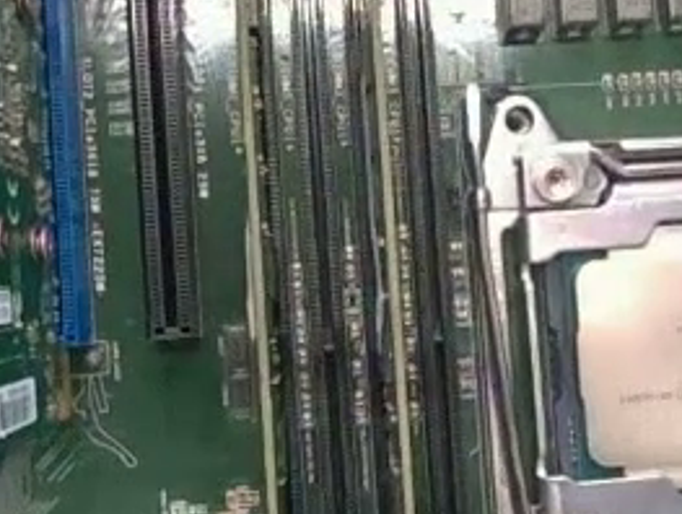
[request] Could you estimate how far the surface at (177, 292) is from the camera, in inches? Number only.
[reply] 7.6
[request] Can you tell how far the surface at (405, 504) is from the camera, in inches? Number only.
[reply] 7.6
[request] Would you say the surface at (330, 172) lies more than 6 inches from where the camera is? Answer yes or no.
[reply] yes
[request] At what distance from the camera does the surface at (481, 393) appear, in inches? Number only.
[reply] 7.6
